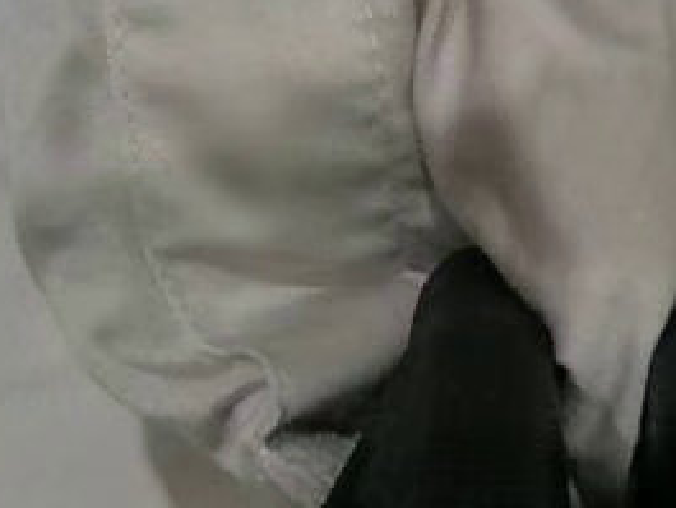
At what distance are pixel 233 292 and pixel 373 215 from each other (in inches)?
0.59

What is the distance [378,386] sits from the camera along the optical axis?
92 mm

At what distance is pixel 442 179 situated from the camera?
8.4 centimetres

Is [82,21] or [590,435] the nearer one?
[590,435]

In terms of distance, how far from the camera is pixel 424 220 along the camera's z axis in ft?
0.292

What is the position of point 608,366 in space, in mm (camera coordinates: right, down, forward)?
(18, 8, 68)

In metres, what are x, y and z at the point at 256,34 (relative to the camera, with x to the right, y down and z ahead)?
(-0.007, -0.019, 0.090)

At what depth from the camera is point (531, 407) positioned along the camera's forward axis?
0.064 meters

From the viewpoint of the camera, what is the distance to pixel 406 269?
9.1 centimetres

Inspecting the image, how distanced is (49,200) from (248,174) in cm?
2.2

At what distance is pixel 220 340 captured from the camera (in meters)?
0.097

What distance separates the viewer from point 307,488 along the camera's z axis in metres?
0.094

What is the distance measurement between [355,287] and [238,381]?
1.4cm

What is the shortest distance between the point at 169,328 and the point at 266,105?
0.93 inches

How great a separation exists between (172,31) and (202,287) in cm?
2.3

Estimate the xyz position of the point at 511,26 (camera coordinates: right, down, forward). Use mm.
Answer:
(14, -18, 82)

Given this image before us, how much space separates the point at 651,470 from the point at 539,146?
0.026 meters

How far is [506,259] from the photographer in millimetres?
75

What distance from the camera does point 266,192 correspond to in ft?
0.302

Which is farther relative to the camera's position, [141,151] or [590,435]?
[141,151]
